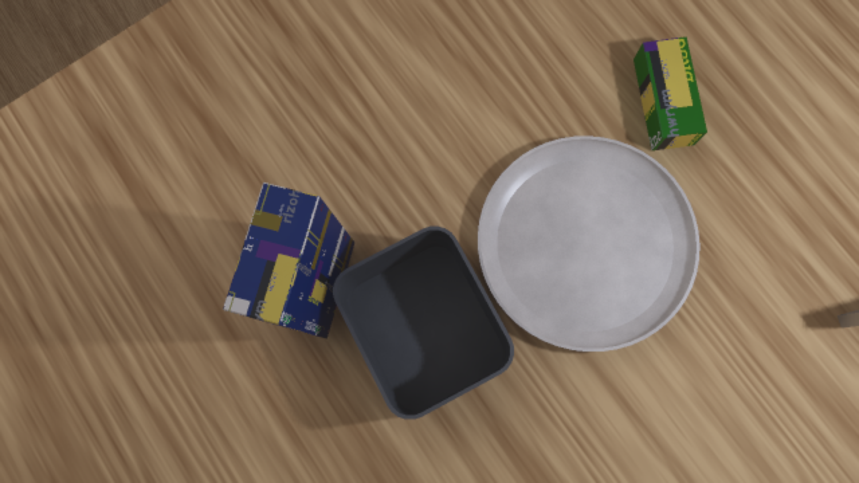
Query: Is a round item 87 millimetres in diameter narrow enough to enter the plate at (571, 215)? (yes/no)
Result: Yes.
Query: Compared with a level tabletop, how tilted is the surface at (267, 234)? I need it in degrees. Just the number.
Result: 0
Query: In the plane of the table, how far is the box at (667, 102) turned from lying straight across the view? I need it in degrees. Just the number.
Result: 83
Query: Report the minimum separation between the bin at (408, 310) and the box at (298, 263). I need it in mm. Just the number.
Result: 7
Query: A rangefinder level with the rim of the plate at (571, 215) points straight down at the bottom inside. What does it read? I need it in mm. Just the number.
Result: 13
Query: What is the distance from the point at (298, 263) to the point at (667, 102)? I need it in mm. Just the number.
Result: 318
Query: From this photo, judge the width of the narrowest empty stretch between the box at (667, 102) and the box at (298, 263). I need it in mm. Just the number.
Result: 254
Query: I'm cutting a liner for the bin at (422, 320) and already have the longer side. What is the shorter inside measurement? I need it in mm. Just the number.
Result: 91
